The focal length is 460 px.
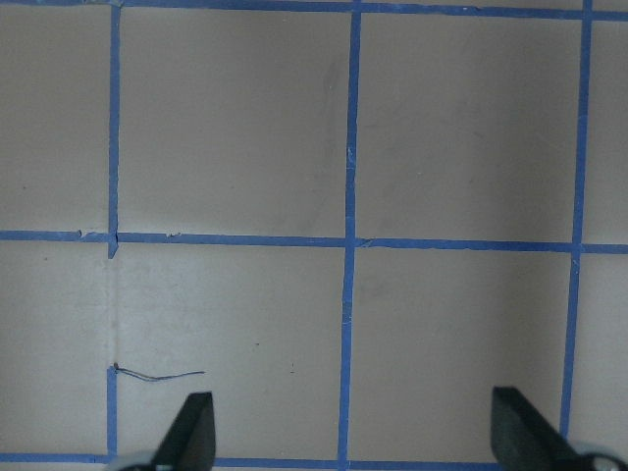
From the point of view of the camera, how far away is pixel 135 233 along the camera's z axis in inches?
18.69

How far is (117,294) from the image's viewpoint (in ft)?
1.570

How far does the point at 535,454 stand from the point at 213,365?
0.411m

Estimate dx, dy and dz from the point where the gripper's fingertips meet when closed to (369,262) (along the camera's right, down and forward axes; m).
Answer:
(0.044, -0.029, 0.319)

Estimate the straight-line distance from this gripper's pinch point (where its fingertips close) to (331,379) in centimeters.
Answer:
33.9

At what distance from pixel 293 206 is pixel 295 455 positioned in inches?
10.52

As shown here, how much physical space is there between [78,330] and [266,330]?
197 millimetres

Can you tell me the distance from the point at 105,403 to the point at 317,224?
0.296 m

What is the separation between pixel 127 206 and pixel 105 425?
23.5 centimetres

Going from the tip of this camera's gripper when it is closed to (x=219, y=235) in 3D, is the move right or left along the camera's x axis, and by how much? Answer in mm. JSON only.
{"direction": "left", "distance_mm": 113}

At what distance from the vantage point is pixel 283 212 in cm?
47.5

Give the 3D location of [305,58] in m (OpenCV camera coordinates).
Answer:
(-0.011, -0.181, 0.466)

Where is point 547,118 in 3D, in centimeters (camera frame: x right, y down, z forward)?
(23.9, -12.2, 47.2)

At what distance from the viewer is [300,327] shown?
482 millimetres

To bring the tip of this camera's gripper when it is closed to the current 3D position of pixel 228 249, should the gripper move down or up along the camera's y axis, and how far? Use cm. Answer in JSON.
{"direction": "up", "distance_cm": 4.3}

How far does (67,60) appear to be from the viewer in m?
0.464

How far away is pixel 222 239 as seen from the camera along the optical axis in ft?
1.561

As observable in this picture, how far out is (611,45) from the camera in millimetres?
468

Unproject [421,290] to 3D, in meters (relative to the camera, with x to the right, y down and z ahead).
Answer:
(0.111, 0.058, 0.481)

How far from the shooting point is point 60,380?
0.483 meters

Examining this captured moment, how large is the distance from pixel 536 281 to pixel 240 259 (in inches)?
12.28

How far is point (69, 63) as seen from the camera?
464mm
